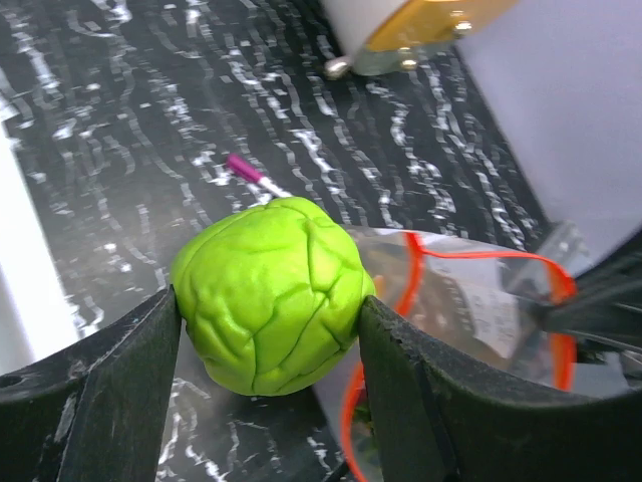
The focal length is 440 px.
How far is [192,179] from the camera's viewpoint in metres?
0.42

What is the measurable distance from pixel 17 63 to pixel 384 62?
393 mm

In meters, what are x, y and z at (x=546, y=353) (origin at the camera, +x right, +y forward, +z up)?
(0.129, 0.264, -0.065)

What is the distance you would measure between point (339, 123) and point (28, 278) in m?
0.43

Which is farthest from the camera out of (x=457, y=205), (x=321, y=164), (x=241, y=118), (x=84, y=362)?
(x=457, y=205)

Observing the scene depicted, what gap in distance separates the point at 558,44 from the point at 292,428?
26.76 inches

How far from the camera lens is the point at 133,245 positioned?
0.37m

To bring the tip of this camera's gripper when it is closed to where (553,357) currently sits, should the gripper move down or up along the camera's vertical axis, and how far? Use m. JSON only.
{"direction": "down", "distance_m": 0.048}

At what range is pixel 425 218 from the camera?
61.0 cm

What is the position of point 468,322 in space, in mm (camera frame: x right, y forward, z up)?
(81, 248, -45)

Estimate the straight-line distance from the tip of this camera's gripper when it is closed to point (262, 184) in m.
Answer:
0.33

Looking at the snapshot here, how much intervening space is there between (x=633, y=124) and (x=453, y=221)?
30.8 centimetres

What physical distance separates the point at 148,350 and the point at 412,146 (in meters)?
0.57

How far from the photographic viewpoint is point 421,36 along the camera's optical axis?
497 mm

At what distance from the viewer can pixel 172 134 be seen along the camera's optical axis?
0.42 m

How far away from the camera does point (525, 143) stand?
786 mm

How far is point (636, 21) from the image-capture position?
24.91 inches

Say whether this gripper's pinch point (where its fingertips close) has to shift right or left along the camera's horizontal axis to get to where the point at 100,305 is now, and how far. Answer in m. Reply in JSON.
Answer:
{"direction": "left", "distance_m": 0.166}

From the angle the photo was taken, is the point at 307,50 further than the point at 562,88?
No

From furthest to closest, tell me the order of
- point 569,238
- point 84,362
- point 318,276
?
point 569,238, point 318,276, point 84,362

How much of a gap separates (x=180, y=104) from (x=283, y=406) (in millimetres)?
319

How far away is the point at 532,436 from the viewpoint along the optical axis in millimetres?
51

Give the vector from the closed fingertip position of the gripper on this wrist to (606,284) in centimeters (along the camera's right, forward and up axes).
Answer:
(16.9, 9.8, -0.3)

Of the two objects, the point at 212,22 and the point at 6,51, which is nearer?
the point at 6,51

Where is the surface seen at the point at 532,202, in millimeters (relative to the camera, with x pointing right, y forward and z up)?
(358, 780, 66)

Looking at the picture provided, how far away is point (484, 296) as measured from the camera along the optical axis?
246 mm

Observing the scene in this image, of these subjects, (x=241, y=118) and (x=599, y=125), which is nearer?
(x=241, y=118)
